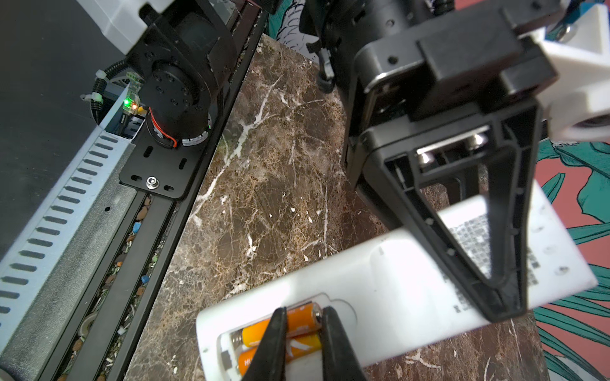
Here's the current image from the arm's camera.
Getting the TCP in line with the orange battery seen at <301, 345> takes 0.1 cm right and 1.6 cm down.
The orange battery seen at <301, 345> appears at a camera distance of 10.0 cm.
